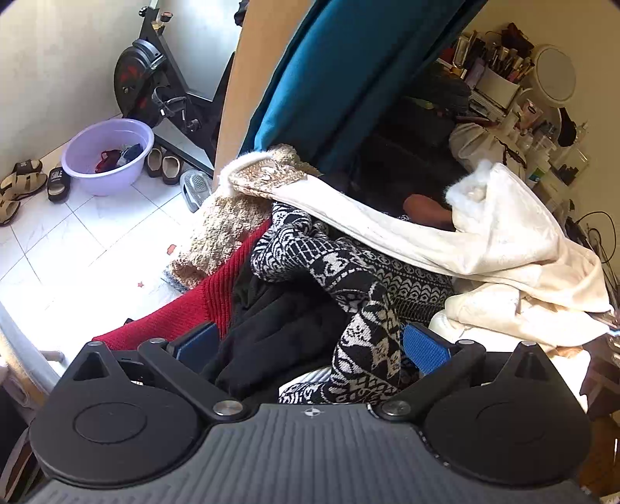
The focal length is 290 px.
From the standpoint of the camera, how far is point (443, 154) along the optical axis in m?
0.56

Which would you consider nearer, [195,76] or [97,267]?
[97,267]

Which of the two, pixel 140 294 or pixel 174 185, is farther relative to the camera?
pixel 174 185

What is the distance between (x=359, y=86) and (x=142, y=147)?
1.11m

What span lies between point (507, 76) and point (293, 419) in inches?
36.03

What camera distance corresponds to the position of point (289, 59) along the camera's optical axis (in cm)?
39.2

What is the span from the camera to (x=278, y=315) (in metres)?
0.31

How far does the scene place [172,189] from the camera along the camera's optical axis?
1.15 meters

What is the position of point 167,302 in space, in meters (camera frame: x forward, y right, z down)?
(0.392, -0.216, 0.072)

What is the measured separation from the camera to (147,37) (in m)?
0.83

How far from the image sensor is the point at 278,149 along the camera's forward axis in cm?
52.6

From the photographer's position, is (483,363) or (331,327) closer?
(483,363)

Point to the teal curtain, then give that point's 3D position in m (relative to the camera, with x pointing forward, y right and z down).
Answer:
(329, 78), at (0.398, 0.029, -0.282)

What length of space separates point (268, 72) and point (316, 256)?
0.44 metres

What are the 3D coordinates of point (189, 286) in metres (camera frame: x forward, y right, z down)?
(0.389, -0.176, 0.045)

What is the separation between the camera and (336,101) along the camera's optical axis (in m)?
0.44

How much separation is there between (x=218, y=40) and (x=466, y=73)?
1104 mm

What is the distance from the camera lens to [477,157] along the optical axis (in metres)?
0.51
